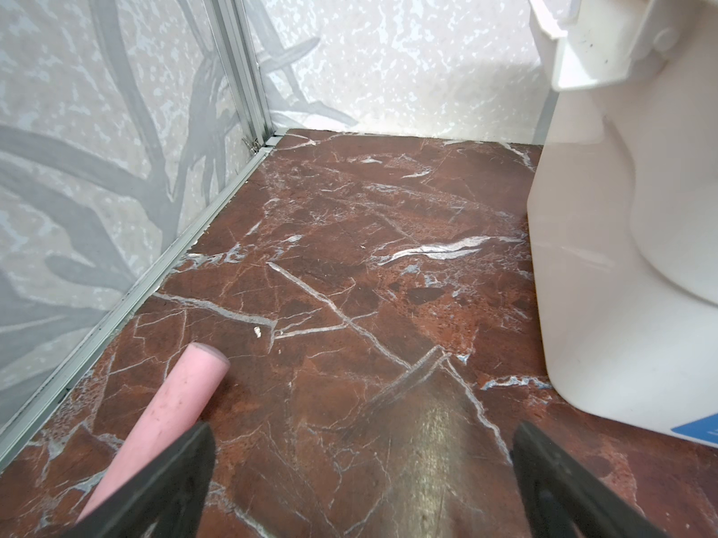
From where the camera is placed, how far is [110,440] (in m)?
0.171

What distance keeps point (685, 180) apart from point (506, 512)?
0.143 metres

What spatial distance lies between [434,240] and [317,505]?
19.2 cm

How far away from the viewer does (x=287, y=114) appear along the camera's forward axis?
1.466ft

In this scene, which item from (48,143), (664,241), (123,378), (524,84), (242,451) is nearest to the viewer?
(664,241)

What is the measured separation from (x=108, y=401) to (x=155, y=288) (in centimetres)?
8.4

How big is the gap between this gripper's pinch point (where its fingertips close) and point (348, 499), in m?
0.076

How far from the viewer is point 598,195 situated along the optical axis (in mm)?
133

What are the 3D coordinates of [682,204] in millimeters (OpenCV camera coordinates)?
(90, -17, 83)

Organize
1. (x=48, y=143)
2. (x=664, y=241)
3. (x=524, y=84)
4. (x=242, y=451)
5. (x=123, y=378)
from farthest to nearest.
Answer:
(x=524, y=84)
(x=48, y=143)
(x=123, y=378)
(x=242, y=451)
(x=664, y=241)

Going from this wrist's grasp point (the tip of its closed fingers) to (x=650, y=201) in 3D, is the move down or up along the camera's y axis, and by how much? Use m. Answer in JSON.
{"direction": "up", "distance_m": 0.071}

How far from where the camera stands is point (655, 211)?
9.1cm

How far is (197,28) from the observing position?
1.127 ft

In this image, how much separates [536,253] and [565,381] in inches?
3.75

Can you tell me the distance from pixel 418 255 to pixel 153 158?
0.949 feet

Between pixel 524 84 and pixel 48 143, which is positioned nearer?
pixel 48 143

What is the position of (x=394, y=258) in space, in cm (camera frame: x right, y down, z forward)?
(2.9, -0.8, 24.9)

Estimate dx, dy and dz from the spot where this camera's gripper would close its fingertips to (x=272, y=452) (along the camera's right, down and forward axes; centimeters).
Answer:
(-4.7, 4.1, 6.8)

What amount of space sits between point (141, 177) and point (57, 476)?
247mm

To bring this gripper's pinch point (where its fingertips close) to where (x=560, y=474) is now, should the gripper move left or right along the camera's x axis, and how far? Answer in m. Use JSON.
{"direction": "right", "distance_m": 0.047}

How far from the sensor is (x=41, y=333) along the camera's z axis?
0.246m

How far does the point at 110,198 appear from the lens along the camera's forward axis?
0.281 metres

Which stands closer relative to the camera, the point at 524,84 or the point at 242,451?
the point at 242,451

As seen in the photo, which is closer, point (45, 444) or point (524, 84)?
point (45, 444)

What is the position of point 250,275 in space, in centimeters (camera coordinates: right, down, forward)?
(-8.8, 0.5, 24.6)

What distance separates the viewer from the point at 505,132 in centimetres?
39.1

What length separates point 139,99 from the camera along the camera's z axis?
29.4 centimetres
